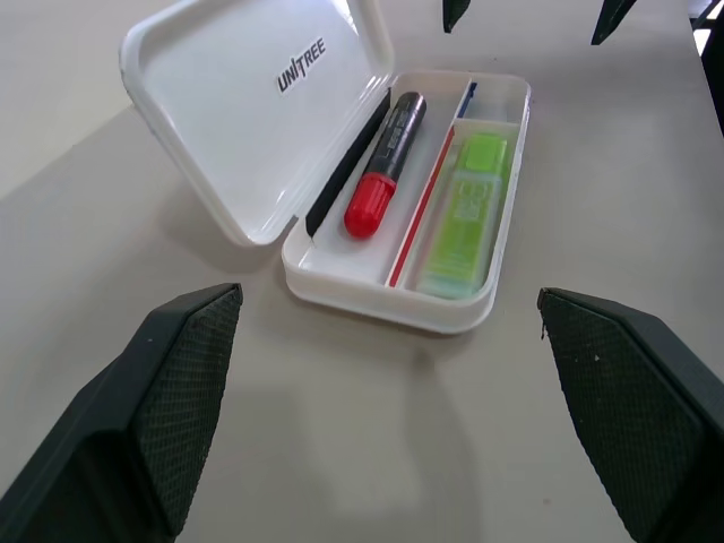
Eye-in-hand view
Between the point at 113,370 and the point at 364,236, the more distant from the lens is the point at 364,236.
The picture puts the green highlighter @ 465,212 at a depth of 7 inches.
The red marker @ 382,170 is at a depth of 8 inches.
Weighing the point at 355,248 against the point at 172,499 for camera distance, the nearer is the point at 172,499.
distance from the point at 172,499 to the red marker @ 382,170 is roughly 6 inches
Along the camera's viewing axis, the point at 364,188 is 8 inches out.
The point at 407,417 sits 5 inches from the camera.
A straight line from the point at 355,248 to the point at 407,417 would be 3 inches long.
